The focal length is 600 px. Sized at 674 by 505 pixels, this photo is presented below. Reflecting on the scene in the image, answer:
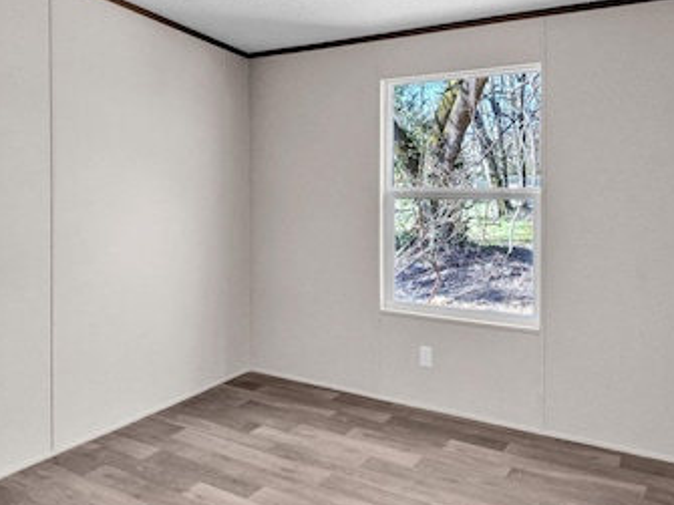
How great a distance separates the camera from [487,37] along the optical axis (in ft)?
11.6

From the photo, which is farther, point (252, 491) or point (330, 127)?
point (330, 127)

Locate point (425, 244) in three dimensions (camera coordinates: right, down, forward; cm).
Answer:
(56, -7, 394)

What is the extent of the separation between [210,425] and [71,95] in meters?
2.02

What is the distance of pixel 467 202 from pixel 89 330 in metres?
2.35

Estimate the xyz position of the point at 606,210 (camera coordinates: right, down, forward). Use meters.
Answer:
(1.45, -0.24, 3.32)

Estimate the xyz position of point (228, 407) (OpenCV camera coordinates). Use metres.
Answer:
(-0.70, 0.97, 3.86)

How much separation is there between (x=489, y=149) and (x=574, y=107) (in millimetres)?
537

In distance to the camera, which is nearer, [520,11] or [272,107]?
[520,11]

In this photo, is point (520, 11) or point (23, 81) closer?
point (23, 81)

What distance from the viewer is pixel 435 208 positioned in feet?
12.8

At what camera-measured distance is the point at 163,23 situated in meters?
3.52

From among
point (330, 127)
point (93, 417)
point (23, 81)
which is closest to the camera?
point (23, 81)

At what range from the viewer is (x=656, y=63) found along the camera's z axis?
3.12 metres

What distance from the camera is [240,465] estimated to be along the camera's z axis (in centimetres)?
308

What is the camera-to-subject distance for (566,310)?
3479mm

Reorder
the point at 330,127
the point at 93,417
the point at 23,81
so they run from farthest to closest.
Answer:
the point at 330,127
the point at 93,417
the point at 23,81

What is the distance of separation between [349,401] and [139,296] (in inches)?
59.7

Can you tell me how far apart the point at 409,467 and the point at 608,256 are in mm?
1540

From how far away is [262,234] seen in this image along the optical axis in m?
4.44

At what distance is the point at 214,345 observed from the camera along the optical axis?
13.9 ft

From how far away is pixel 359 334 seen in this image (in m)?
4.12

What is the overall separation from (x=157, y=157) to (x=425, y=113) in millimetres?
1735
